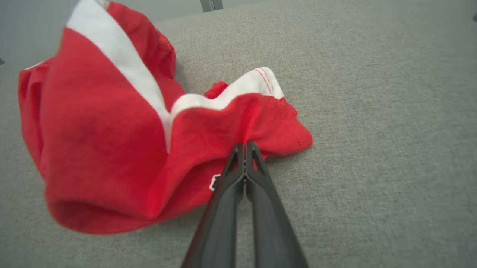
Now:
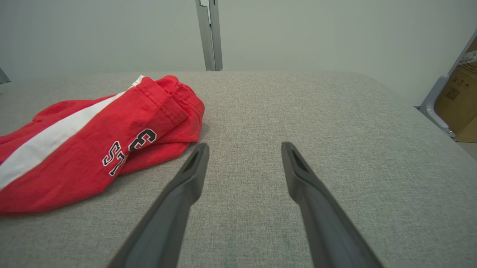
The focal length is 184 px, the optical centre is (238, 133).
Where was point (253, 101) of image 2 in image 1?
[266, 33]
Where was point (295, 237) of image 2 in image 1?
[343, 194]
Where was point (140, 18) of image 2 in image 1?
out of view
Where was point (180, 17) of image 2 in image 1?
out of view
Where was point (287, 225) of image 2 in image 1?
[331, 181]
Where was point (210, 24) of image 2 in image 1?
out of view
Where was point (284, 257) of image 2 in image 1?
[332, 220]
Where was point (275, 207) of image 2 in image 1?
[312, 160]
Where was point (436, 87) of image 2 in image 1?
out of view
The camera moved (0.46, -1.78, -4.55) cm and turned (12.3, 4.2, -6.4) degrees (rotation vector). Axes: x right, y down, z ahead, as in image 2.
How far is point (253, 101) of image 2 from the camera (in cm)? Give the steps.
Same point in image 1: (266, 33)
Lens distortion: small
With the camera's turn undone = (266, 33) rotated by (-12.3, -4.2, 6.4) degrees = (258, 83)
Shift in y = 83 - 101 = -18 px
Pixels from centre = 83 - 133 = -50 px
Depth = (focal length * move down - pixels from centre * move ahead) / shift = (184 * (-1.78) - (-50) * (-4.55)) / (-18) = (-327.52 - 227.5) / (-18) = -555.02 / (-18) = 30.8 cm
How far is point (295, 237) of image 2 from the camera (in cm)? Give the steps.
Same point in image 1: (343, 194)
Lens distortion: small
With the camera's turn undone = (343, 194) rotated by (-12.3, -4.2, 6.4) degrees = (326, 250)
Shift in x = 326 - 295 = 31 px
Pixels from centre = 326 - 238 = 88 px
Depth = (focal length * move right - pixels from centre * move ahead) / shift = (184 * 0.46 - 88 * (-4.55)) / 31 = (84.64 - (-400.4)) / 31 = 485.04 / 31 = 15.6 cm
